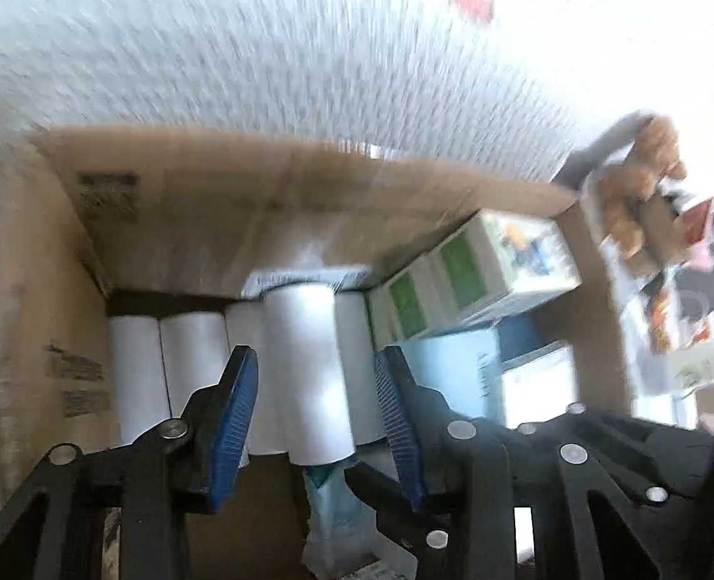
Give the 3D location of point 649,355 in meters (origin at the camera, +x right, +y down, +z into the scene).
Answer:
(0.493, 0.121, 0.505)

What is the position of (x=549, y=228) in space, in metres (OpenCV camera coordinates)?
(0.125, -0.037, 0.224)

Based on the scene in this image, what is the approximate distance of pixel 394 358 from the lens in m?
0.112

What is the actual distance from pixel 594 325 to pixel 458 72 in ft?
0.571

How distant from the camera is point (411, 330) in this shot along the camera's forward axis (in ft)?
0.739

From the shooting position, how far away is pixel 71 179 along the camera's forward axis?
0.103m

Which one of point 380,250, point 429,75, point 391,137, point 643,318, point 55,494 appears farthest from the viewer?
point 643,318

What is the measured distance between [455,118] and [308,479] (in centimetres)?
20.7

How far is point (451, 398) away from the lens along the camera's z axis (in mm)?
189

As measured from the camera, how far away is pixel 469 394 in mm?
193

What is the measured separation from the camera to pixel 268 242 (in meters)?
0.170

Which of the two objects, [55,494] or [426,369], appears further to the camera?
[426,369]

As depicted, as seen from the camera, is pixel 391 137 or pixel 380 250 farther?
pixel 380 250

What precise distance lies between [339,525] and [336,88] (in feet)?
0.786

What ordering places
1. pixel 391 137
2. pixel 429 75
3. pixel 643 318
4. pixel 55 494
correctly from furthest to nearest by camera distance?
1. pixel 643 318
2. pixel 391 137
3. pixel 429 75
4. pixel 55 494

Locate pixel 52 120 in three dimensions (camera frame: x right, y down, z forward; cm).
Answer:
(-12.0, -6.5, 10.6)

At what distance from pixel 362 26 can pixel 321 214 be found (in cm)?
8.0

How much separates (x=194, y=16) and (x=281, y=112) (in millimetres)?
56

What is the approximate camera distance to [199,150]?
0.112 m

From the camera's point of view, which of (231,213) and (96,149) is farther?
(231,213)

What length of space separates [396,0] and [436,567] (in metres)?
0.189

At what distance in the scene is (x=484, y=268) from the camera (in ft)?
0.610

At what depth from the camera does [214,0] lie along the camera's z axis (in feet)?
0.300
